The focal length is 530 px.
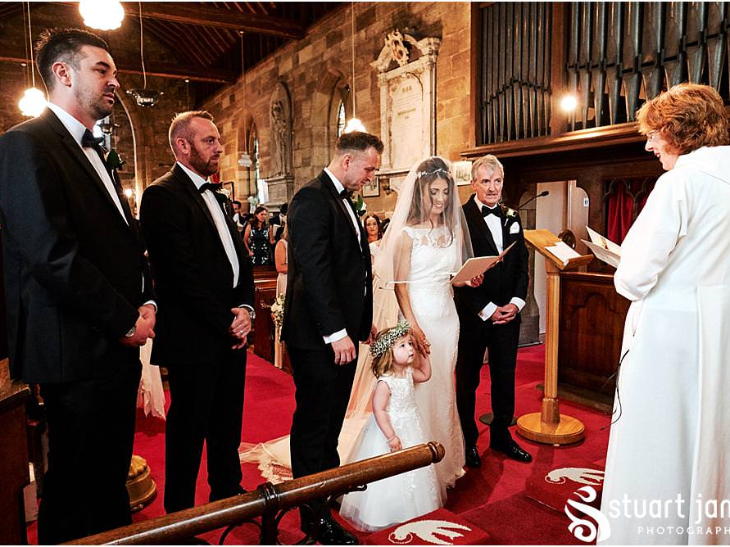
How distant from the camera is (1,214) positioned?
1.51m

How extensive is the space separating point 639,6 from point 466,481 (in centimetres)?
360

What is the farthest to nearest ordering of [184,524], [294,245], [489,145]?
1. [489,145]
2. [294,245]
3. [184,524]

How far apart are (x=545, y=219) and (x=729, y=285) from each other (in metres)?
4.74

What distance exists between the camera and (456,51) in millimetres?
6161

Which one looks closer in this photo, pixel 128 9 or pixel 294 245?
pixel 294 245

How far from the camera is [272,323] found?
539 centimetres

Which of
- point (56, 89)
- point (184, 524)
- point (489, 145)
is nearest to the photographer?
point (184, 524)

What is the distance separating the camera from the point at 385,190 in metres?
7.56

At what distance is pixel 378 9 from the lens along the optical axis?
747 centimetres

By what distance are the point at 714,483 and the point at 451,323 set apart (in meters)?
1.36

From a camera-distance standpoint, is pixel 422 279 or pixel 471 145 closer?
pixel 422 279

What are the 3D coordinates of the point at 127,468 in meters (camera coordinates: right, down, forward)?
(-0.79, 0.65, 1.78)

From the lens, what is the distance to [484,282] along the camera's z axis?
3.18m

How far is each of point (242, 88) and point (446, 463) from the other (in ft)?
38.7

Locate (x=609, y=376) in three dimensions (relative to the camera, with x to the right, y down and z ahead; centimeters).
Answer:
(197, 83, 429)

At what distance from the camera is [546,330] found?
349 cm

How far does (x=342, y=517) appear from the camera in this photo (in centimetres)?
251

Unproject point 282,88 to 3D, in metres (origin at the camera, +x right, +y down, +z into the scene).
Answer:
(-1.64, -3.67, 10.59)

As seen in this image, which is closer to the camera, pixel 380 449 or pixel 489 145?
pixel 380 449

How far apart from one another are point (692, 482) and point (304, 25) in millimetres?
9510

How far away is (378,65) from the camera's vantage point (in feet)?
24.1

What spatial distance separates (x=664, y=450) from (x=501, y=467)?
53.2 inches
